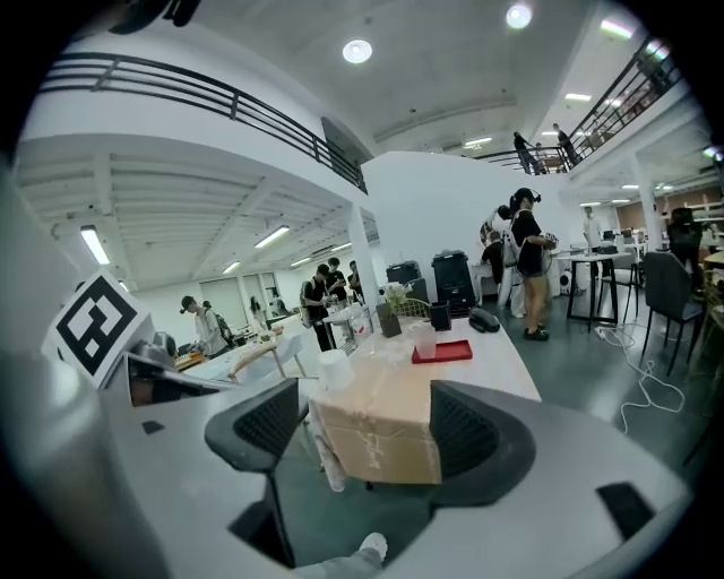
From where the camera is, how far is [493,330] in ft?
1.78

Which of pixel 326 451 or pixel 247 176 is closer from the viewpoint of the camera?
pixel 326 451

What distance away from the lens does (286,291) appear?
16.559 feet

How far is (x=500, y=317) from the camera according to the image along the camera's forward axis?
204.1cm

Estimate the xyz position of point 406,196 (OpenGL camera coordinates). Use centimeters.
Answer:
(91.8, 203.5, -316.6)

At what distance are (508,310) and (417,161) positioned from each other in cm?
335.8

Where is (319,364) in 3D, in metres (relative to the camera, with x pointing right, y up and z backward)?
(-0.130, -0.214, -0.494)

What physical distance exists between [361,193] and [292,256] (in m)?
2.96

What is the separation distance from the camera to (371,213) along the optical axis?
3.49 metres

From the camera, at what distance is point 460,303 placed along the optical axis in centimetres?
253.2

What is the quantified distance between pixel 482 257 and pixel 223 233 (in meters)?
4.56

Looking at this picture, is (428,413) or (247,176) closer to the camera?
(428,413)

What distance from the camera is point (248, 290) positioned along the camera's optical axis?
474.6 centimetres

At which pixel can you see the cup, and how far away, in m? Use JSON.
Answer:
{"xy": [423, 339], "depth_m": 0.538}

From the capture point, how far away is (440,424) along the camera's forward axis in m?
0.07

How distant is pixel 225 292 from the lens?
453.0 centimetres

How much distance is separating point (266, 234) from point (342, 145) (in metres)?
2.93

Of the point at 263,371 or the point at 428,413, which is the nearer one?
the point at 428,413
